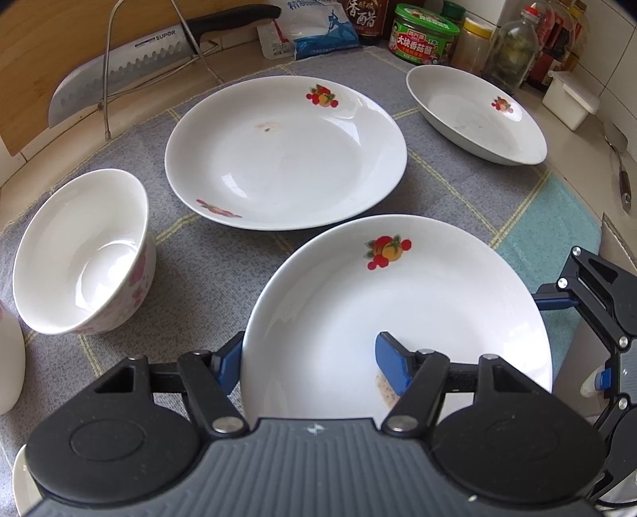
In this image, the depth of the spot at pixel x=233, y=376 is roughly 11.3 cm.
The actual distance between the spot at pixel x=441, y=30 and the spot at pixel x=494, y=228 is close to 30.9 cm.
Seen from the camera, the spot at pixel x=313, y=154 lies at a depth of 23.3 cm.
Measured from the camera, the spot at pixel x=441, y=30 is 29.0 cm away.
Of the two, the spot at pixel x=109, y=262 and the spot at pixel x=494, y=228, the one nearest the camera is the spot at pixel x=109, y=262.
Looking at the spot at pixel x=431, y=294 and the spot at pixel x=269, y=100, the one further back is the spot at pixel x=269, y=100.
